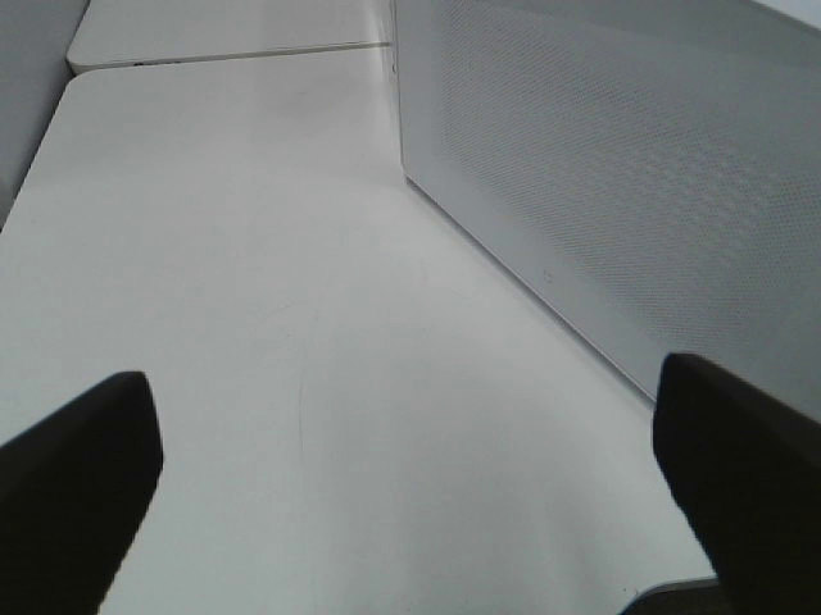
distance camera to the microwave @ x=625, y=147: 0.311 m
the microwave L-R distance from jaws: right 0.109 m
